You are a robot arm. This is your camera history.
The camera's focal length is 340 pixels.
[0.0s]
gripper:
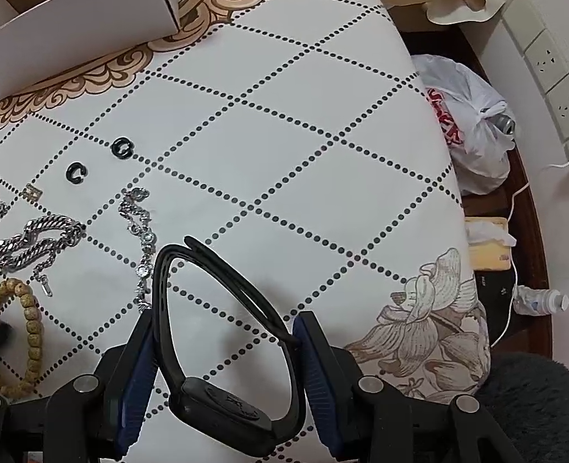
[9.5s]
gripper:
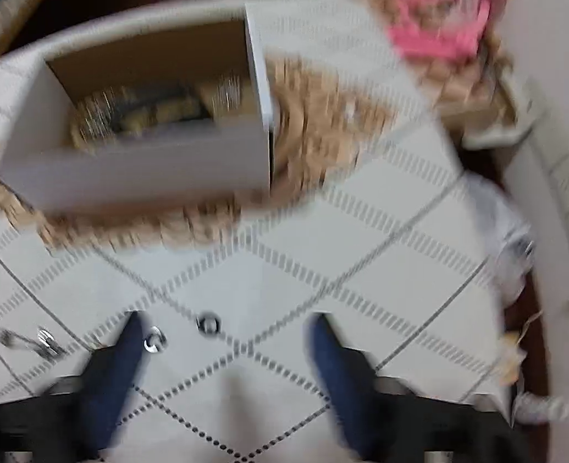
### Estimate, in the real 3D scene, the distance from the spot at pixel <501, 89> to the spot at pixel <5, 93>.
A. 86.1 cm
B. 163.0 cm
A.

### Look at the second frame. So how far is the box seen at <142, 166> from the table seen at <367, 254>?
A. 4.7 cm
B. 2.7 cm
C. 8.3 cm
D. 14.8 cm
D.

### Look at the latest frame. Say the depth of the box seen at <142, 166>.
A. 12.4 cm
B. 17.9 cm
B.

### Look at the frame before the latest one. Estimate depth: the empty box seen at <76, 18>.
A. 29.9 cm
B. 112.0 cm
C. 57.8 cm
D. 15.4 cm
D.

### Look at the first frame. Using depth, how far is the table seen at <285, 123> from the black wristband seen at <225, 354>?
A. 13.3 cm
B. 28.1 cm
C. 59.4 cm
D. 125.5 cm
A.

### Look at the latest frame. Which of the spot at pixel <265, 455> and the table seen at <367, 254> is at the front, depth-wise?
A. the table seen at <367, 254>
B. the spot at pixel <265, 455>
B.

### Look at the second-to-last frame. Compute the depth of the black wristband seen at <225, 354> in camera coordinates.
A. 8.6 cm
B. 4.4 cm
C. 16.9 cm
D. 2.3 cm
C.

